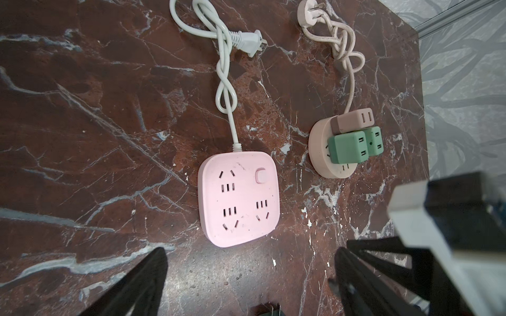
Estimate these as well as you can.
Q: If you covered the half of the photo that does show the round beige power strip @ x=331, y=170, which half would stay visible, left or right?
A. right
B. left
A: B
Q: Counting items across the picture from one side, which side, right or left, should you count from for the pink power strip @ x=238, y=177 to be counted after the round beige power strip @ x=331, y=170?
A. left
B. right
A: B
